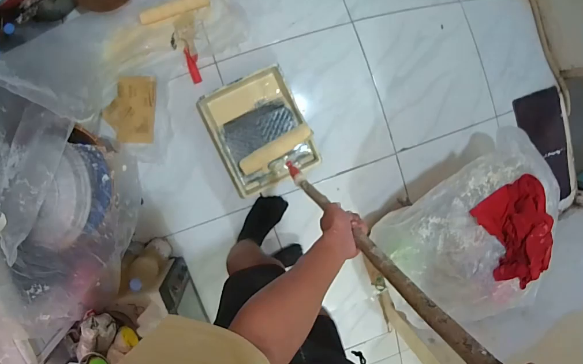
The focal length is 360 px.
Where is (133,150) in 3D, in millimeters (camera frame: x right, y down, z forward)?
(-524, -105, 1097)

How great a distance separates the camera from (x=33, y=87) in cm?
72.7

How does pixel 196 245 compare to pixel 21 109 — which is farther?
pixel 196 245

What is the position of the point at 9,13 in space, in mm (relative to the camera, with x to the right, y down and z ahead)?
(-814, -490, 693)

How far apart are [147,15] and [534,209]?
4.296 ft

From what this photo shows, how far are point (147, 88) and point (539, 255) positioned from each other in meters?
1.291

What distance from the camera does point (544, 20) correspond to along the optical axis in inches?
44.76

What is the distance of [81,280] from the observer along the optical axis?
712 mm

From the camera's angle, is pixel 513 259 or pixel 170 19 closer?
pixel 513 259

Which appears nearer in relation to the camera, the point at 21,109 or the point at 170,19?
the point at 21,109

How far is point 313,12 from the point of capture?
1.122 m

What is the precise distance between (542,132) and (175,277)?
5.097ft

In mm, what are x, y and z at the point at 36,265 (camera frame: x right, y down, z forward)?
(-572, 186, 630)

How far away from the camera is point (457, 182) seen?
0.921 metres

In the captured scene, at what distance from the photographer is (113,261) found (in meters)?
0.805

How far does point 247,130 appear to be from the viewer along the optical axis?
1.122m

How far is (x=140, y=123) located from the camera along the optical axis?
42.86 inches

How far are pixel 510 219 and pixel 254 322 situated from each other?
2.620 ft

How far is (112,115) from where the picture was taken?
1.065m

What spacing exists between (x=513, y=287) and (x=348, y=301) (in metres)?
0.660

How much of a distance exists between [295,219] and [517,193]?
2.328 ft
